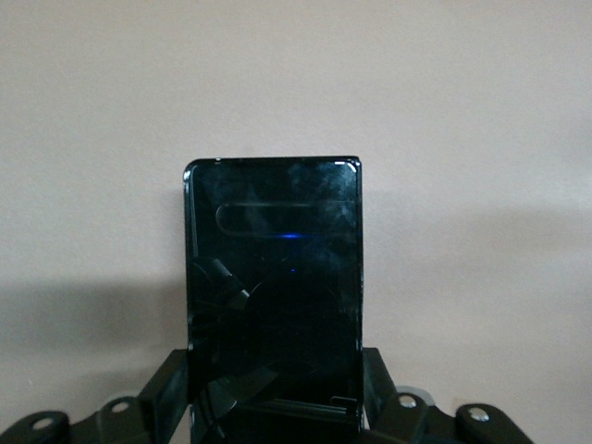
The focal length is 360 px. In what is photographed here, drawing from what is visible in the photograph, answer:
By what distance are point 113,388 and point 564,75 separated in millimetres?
326

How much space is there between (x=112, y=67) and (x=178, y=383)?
157mm

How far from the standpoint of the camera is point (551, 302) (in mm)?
219

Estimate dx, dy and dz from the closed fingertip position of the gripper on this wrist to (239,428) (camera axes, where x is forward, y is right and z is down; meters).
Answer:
(-0.025, -0.013, 0.017)

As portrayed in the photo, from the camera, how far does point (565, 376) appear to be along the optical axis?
0.712ft

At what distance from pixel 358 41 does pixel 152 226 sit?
0.515ft

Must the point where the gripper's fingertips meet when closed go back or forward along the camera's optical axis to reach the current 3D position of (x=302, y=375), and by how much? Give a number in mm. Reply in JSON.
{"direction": "back", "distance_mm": 26}

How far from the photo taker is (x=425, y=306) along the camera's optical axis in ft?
0.67

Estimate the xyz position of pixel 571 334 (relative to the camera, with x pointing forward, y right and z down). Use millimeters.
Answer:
(220, 169, 67)

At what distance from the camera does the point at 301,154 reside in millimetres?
198

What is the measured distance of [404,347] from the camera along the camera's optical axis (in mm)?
200

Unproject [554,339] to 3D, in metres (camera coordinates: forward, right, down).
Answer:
(0.218, 0.157, 0.070)

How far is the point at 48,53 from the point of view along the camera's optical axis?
0.584 ft

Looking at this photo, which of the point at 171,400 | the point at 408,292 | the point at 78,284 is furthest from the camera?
the point at 408,292

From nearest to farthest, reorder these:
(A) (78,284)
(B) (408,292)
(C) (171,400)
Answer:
1. (C) (171,400)
2. (A) (78,284)
3. (B) (408,292)

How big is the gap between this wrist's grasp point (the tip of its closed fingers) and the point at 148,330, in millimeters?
66

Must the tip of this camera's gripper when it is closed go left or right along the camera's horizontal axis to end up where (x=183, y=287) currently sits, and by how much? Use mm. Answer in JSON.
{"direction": "left", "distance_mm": 48}

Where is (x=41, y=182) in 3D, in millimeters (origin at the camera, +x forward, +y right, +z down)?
(173, -125, -21)

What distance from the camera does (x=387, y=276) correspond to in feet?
0.66

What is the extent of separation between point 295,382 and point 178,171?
4.61 inches

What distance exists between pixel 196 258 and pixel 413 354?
0.13 meters

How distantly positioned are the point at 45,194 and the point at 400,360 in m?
0.20

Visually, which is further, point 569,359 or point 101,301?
point 569,359

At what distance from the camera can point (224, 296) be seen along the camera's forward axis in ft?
0.46

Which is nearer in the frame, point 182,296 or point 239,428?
point 239,428

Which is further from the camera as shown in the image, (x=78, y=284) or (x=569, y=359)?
(x=569, y=359)

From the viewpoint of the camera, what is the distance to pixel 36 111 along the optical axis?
175 millimetres
